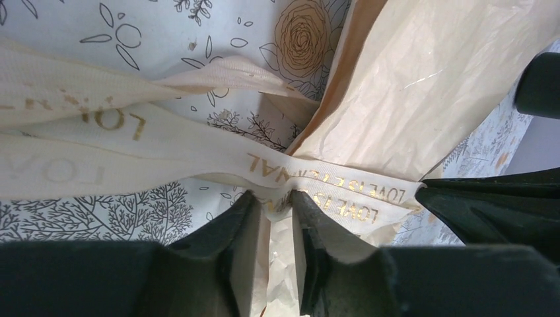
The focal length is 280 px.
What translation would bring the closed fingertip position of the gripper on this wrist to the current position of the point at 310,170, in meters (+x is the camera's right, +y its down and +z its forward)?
(0.017, -0.014, 0.001)

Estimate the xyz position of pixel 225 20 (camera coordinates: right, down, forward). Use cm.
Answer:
(-2.4, -6.0, 11.9)

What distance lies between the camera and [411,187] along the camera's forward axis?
19.2cm

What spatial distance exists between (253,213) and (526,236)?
0.17 meters

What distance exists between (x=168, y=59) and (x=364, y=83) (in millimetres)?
93

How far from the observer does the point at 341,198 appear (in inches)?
6.55

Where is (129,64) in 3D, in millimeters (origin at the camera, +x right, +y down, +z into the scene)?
(-56, -36, 103)

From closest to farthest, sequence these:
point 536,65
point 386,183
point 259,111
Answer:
point 259,111, point 386,183, point 536,65

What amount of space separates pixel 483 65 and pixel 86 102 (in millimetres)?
210

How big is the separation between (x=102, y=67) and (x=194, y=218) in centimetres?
8.1

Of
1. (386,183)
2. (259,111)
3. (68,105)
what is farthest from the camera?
(386,183)

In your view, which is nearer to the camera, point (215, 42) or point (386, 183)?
point (215, 42)

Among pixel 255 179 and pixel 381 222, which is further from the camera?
pixel 381 222

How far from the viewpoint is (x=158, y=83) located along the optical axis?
0.11 m

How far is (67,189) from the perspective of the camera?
102mm

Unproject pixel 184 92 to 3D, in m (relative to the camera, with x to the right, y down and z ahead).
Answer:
(-0.040, -0.029, 0.116)

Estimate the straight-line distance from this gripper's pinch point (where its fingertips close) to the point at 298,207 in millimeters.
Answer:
29

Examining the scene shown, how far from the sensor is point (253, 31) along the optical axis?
0.425ft

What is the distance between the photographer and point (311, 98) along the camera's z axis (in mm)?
167

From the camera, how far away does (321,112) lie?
0.14 meters

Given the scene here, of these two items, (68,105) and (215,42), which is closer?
(68,105)

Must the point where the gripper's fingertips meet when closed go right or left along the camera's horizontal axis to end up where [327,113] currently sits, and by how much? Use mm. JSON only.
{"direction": "right", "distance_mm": 25}

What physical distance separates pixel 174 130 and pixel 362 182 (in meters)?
0.11

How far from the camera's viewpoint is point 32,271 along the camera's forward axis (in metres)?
0.03

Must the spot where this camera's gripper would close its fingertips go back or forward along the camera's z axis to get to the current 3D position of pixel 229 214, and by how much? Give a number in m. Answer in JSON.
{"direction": "back", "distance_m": 0.045}

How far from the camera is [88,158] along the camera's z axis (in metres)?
0.10

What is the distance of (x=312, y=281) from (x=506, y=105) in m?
0.53
